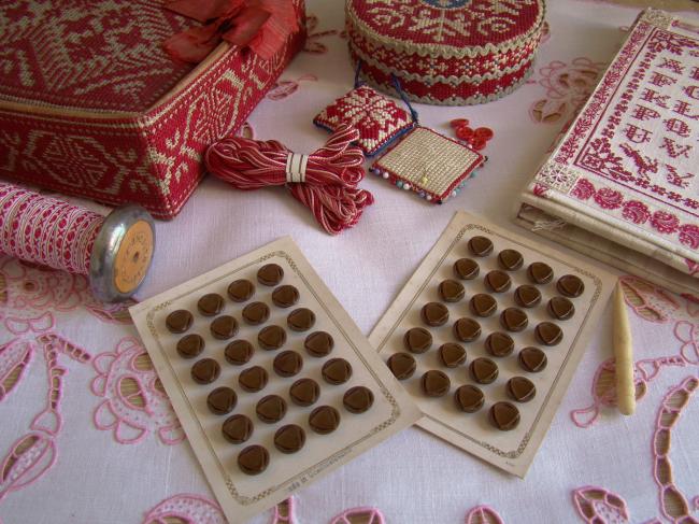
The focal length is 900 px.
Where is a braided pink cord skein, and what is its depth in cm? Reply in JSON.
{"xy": [299, 173], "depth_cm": 44.8}
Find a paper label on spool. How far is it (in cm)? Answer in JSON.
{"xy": [133, 257], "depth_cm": 40.9}
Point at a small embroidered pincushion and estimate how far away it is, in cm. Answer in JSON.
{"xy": [428, 165], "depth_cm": 46.8}
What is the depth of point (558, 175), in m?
0.436
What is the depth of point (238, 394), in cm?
39.1
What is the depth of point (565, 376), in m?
0.398
